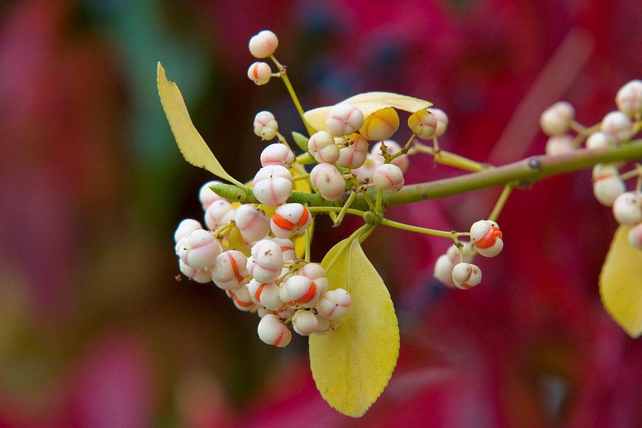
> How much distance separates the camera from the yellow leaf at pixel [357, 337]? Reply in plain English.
Roughly 160mm.
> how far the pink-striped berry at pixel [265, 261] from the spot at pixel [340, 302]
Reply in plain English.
The distance is about 17mm.
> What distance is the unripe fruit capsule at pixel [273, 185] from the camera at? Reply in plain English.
Maybe 146mm.
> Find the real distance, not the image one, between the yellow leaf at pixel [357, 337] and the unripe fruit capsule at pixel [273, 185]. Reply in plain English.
Around 36mm, point to point.
